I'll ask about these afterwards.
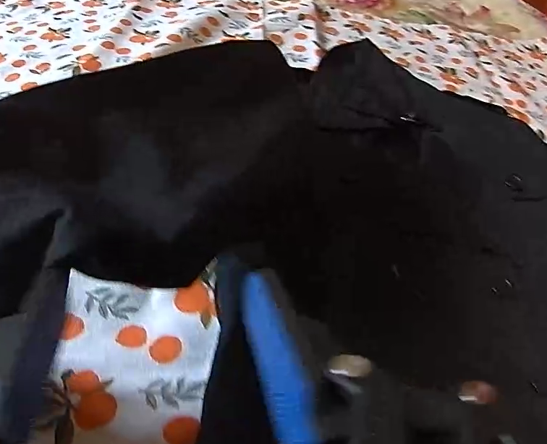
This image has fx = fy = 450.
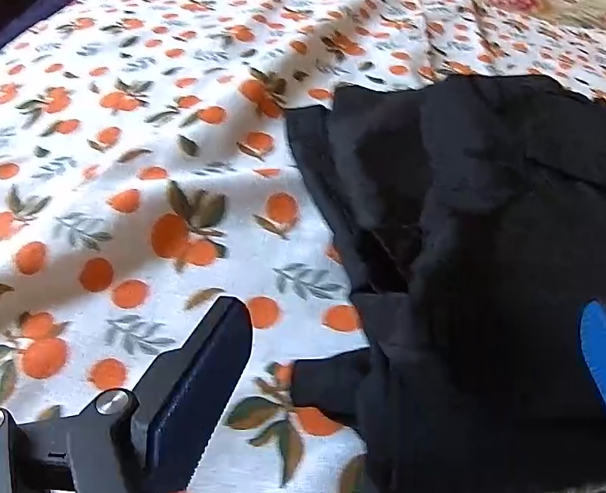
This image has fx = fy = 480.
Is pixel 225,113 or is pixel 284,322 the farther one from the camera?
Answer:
pixel 225,113
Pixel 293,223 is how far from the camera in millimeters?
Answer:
279 millimeters
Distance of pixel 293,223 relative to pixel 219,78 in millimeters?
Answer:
182 millimeters
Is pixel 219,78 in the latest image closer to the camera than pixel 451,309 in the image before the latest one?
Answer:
no
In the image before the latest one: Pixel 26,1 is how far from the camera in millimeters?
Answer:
590 millimeters
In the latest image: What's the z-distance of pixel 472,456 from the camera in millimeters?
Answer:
149 millimeters
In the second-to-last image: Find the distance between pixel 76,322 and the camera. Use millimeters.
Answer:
251 millimeters
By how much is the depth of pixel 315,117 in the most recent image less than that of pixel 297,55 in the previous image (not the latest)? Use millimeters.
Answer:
223 millimeters
